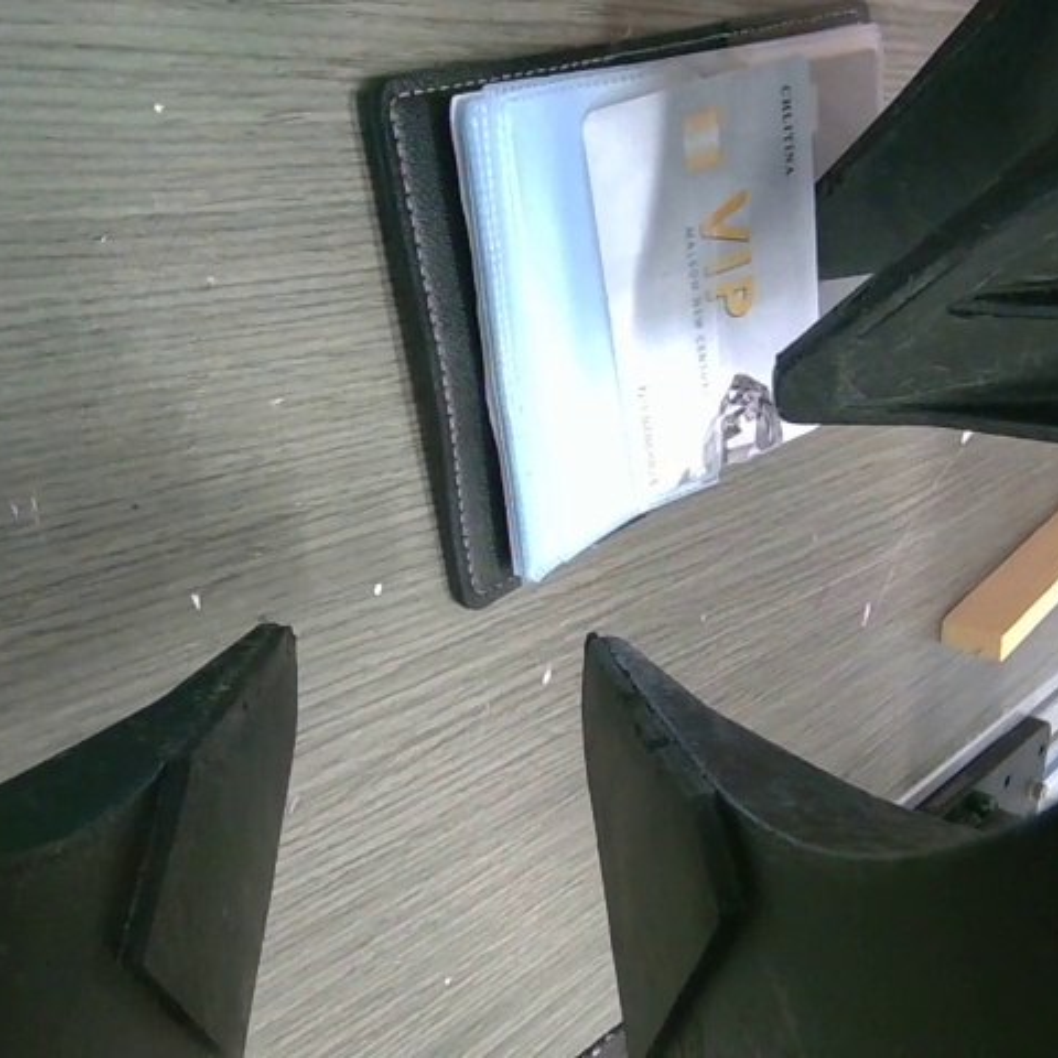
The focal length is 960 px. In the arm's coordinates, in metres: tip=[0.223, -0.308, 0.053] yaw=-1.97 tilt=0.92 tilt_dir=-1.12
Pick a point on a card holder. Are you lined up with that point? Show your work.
Card holder: at (419, 333)
Going straight down, the gripper lands at: (302, 594)
Gap right in the image ≈ 0.023 m
Gap up in the image ≈ 0.048 m
Image right, in the arm's axes = (cos(yaw), sin(yaw)) = (cos(-1.97), sin(-1.97)) = (-0.389, -0.921)
Image up, in the arm's axes = (-sin(yaw), cos(yaw)) = (0.921, -0.389)
Move = gap right × image right + gap up × image up = 0.023 × (-0.389, -0.921) + 0.048 × (0.921, -0.389) = (0.035, -0.040) m
Target = tip + move = (0.223, -0.308) + (0.035, -0.040) = (0.258, -0.348) m
Distance to move = √(0.035² + (-0.040)²) = 0.053 m
Lined up (within 0.02 m)? 0.053 ≥ 0.02, so no
